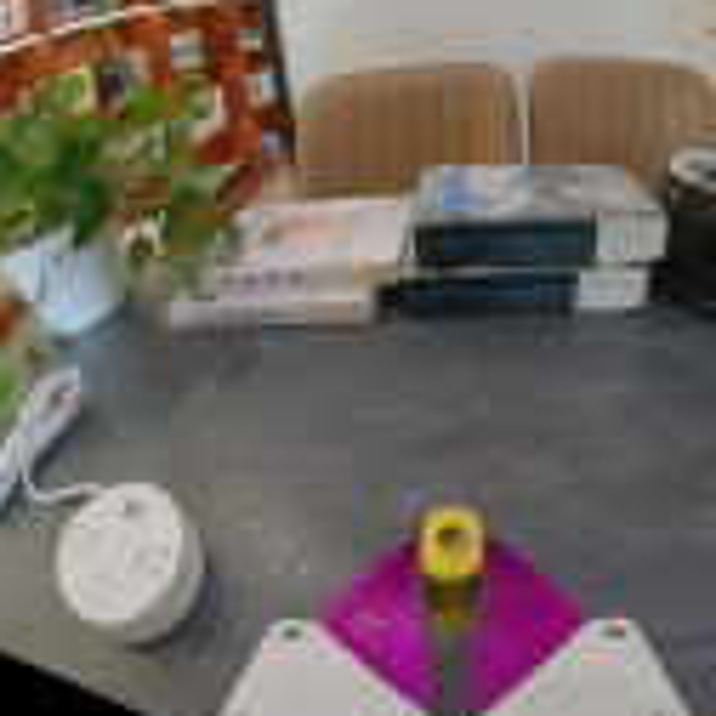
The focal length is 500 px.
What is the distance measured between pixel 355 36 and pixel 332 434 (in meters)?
1.303

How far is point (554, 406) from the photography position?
313 millimetres

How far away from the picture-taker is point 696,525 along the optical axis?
0.217 metres

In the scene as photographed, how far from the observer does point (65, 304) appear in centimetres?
50.4

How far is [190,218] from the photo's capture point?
0.461 metres

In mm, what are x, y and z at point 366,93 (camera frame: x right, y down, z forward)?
(-1, -470, 803)

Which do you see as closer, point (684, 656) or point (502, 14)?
point (684, 656)

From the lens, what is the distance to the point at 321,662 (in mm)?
87

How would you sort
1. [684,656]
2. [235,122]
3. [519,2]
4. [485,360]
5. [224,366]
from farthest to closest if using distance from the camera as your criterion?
[235,122], [519,2], [224,366], [485,360], [684,656]

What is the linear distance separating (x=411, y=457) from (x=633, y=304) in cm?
23.2

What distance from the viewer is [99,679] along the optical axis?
214 mm

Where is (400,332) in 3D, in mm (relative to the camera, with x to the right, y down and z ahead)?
(35, -21, 409)

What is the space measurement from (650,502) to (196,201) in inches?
18.53

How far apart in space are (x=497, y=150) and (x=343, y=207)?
16.43 inches

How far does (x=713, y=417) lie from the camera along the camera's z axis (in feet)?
0.881

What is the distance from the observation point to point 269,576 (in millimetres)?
260

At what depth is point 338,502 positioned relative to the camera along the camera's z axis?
0.955 feet

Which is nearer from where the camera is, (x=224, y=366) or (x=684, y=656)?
(x=684, y=656)

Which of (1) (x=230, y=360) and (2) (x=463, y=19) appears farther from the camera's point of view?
(2) (x=463, y=19)

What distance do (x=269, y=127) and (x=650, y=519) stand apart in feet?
12.841

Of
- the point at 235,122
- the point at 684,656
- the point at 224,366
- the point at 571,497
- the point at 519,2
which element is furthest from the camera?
the point at 235,122

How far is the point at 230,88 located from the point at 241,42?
1.229ft

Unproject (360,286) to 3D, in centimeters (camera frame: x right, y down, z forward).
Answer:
(0.2, -6.0, 42.3)
